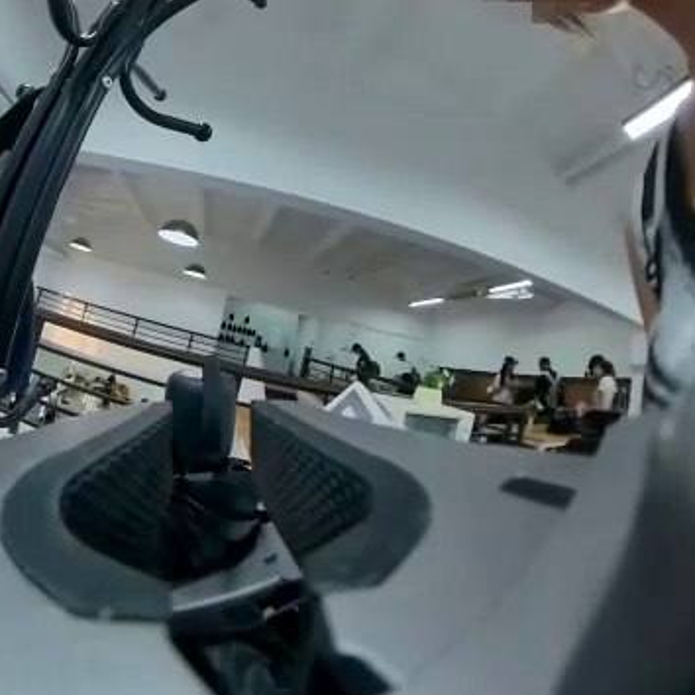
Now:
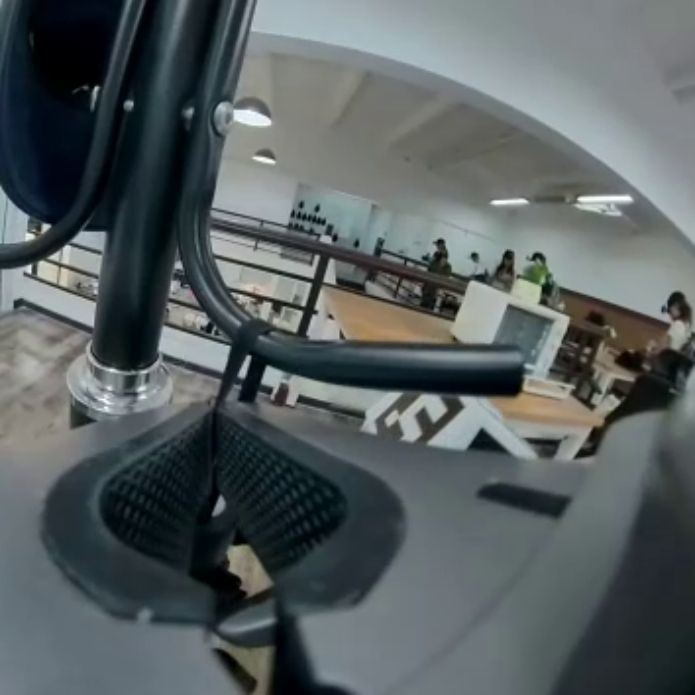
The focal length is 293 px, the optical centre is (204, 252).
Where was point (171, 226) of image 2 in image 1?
out of view
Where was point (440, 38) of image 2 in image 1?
[342, 172]
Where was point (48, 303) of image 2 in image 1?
out of view
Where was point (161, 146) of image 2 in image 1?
out of view
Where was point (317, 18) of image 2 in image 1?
[235, 157]
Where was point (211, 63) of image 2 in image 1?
out of view
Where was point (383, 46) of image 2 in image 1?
[291, 182]
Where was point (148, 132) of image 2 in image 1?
out of view
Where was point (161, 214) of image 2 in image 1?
out of view
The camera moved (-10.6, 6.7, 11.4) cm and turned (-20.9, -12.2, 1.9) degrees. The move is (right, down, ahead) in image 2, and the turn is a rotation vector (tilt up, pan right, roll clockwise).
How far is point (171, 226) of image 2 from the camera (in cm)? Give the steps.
Match in image 1: out of view, so can't triangulate
Estimated depth: about 11.4 cm
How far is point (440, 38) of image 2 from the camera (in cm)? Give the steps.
Match in image 1: (342, 172)
Lens distortion: too large to triangulate
Estimated depth: about 120.5 cm
